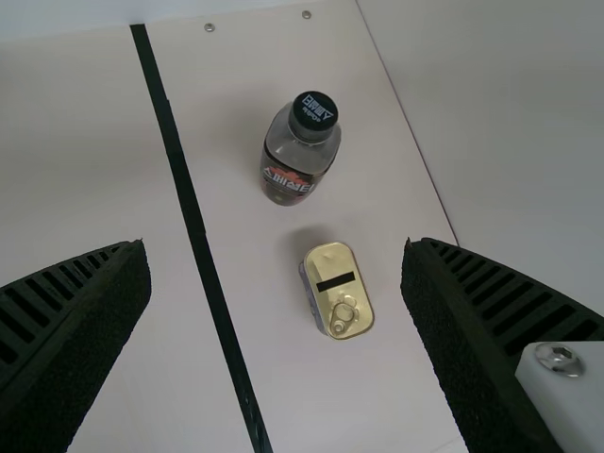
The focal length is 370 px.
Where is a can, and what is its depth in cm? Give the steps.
Location: (341, 306)
Opposite edges: (320, 245), (350, 337)
Span in pixels = sqrt((350 - 320)^2 + (337 - 245)^2) = 97 px
True span ≈ 9.9 cm
Distance = focal length * true span / span in pixels = 370 * 9.9 / 97 = 37.8 cm
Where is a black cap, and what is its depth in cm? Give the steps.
Location: (313, 115)
Opposite edges: (301, 138), (323, 94)
Span in pixels = sqrt((323 - 301)^2 + (138 - 94)^2) = 49 px
True span ≈ 4.1 cm
Distance = focal length * true span / span in pixels = 370 * 4.1 / 49 = 31.0 cm
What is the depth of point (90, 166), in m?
0.42
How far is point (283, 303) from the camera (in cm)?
42.2
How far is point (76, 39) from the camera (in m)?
0.45
